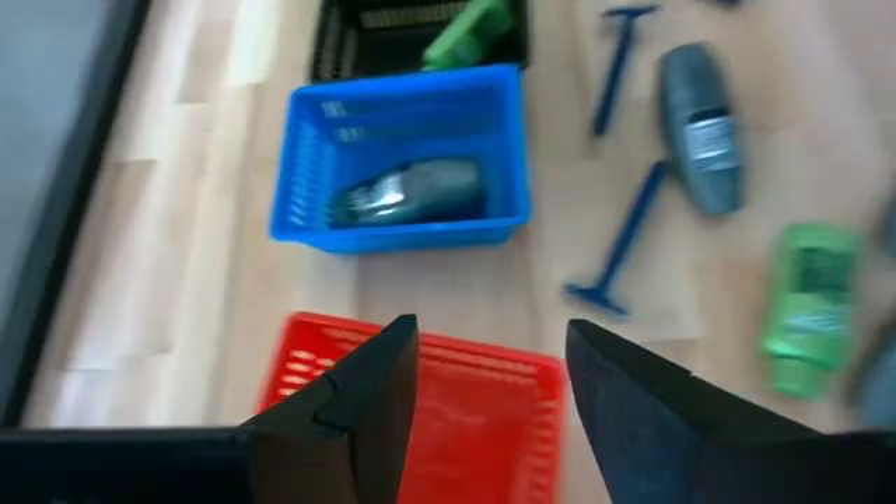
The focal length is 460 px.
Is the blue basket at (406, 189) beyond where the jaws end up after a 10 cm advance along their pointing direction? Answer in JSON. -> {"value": true}
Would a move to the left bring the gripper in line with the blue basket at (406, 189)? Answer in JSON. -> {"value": true}
